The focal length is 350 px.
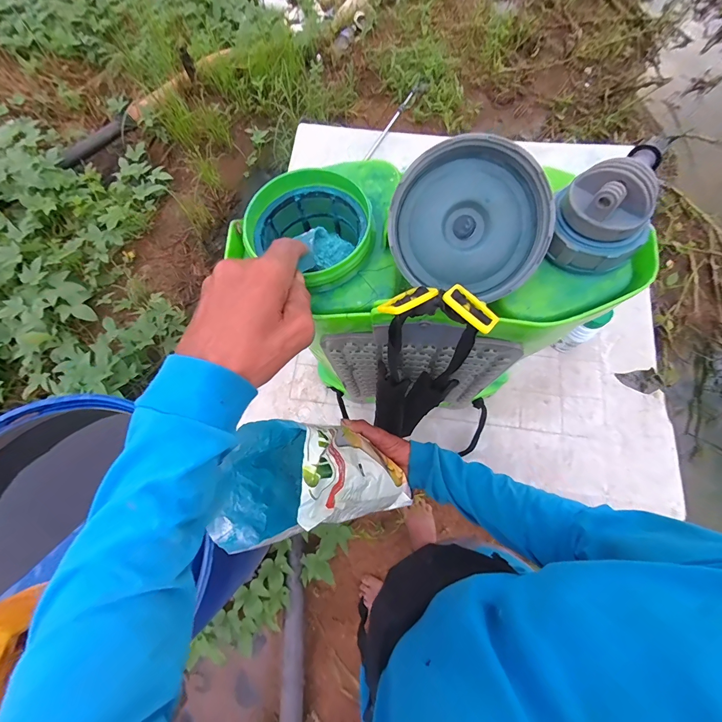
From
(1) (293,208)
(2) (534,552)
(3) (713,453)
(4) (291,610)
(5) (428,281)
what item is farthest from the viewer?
(3) (713,453)

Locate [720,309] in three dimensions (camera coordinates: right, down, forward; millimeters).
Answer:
(1519, -217, 1466)

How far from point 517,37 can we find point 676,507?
2373 millimetres

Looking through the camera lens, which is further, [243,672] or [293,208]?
[243,672]

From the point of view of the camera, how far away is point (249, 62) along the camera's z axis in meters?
1.782

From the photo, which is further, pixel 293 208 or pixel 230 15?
pixel 230 15

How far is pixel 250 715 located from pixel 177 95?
257.5 centimetres

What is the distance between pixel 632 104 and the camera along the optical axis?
179.9 centimetres

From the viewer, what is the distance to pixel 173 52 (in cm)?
174.5

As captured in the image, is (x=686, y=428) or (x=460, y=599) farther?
(x=686, y=428)

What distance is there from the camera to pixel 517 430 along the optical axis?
0.690 meters

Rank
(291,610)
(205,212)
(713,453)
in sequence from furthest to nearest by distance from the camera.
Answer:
(205,212), (713,453), (291,610)

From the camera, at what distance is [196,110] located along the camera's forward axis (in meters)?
1.722

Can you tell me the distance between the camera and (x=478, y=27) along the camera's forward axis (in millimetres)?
1917

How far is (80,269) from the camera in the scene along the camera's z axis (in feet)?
4.878

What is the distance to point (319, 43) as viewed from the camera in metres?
1.980

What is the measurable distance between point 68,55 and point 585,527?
3.008 metres

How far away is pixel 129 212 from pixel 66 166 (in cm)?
40.9

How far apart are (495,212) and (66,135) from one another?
8.490 feet

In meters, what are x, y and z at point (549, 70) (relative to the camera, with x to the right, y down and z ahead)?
(0.986, -1.519, 1.814)

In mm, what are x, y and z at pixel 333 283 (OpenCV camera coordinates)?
(-26, -72, 324)

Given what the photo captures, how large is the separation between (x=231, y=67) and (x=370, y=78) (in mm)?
726

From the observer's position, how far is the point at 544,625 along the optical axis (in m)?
0.239
